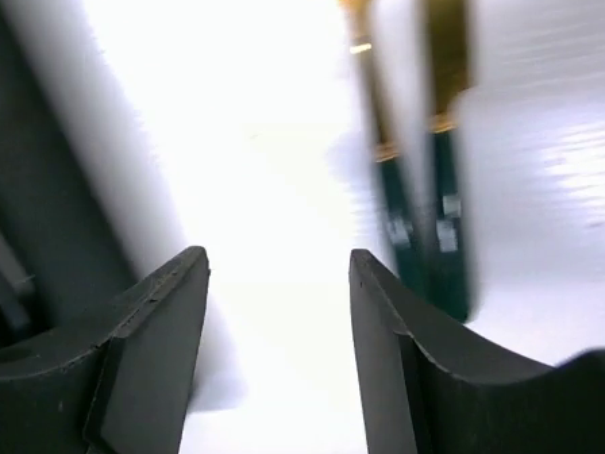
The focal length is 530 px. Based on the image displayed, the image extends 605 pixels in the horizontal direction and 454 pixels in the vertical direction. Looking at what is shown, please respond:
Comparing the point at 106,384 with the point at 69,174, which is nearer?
the point at 106,384

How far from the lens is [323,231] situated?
214mm

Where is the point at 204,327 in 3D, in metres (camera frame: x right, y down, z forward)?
(-0.046, 0.047, 0.250)

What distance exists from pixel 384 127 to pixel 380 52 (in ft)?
0.086

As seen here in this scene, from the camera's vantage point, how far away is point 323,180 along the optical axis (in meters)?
0.203

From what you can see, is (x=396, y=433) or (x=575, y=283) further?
(x=575, y=283)

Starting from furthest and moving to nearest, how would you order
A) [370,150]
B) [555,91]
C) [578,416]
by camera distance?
[370,150], [555,91], [578,416]

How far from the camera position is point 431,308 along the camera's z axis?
101 millimetres

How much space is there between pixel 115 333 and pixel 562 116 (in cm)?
15.7

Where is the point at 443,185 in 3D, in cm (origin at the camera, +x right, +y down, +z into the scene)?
(5.0, -1.5, 18.8)

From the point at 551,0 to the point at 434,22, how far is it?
1.42 inches

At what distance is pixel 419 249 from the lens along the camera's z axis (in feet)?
0.670

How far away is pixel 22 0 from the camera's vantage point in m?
0.192

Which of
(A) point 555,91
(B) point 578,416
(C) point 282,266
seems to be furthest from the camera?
(C) point 282,266

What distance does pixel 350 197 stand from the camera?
0.205 metres

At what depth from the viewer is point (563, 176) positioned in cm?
18.5

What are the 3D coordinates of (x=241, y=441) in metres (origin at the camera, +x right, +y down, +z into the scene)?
(-0.032, 0.111, 0.282)

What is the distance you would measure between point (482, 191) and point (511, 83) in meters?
0.040

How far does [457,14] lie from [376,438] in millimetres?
129

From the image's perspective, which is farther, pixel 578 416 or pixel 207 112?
pixel 207 112

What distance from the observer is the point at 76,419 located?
0.065m

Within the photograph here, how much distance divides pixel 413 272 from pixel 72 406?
0.525 feet

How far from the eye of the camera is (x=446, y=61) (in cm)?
17.2
